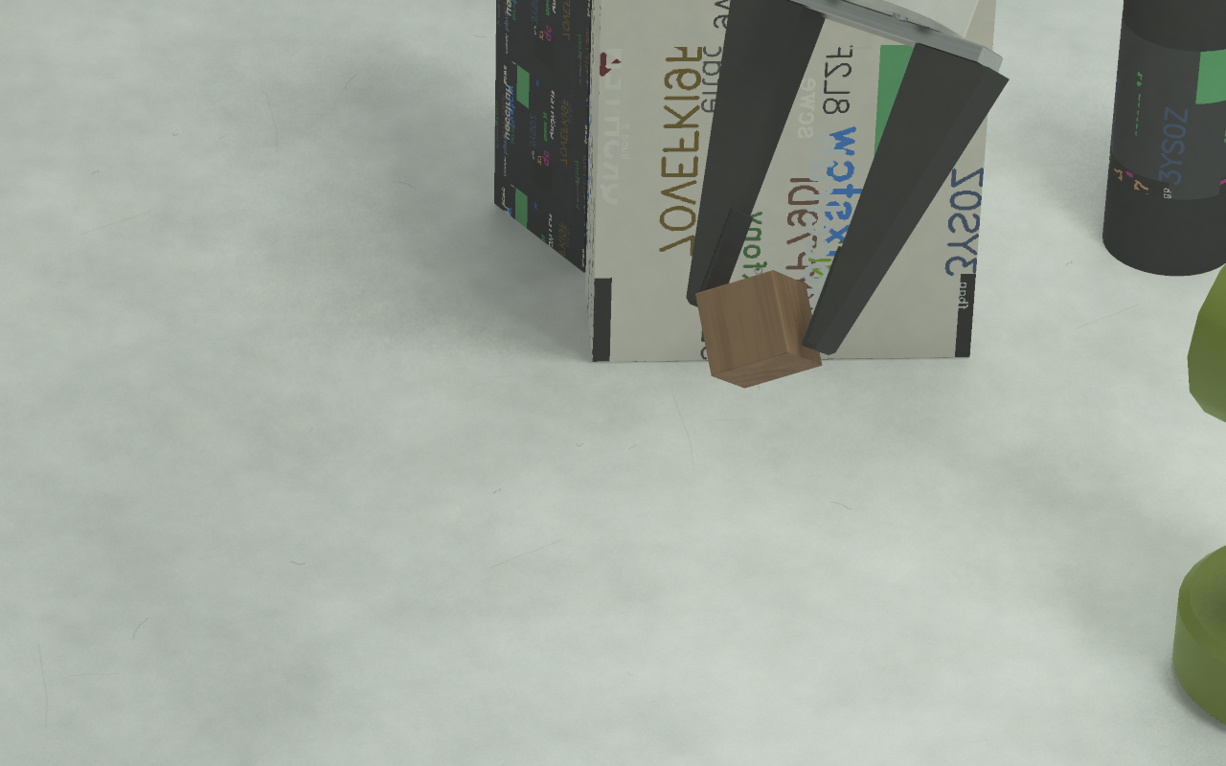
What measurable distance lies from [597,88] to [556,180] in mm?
123

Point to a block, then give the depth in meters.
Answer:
[757, 328], 1.532 meters

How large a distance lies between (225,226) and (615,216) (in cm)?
21.8

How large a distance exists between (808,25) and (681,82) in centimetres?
47.8

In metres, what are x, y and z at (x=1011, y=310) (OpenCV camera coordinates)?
(0.176, -0.032, 2.149)

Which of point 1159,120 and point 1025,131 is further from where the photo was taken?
point 1025,131

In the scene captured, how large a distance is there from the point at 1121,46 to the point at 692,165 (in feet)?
0.715

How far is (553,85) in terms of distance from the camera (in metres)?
2.139

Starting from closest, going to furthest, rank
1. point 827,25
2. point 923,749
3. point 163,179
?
1. point 923,749
2. point 827,25
3. point 163,179

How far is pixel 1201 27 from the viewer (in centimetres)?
210.7

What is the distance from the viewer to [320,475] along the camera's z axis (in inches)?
79.88

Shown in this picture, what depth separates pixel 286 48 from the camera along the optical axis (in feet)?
7.654

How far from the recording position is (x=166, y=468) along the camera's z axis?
2.031m

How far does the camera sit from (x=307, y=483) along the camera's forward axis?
2.024 m

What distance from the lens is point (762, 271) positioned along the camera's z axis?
208.5cm

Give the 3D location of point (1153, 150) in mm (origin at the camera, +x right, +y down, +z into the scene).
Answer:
(238, -102, 2145)

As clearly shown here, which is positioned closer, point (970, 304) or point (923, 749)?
point (923, 749)

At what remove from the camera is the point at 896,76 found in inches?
80.16
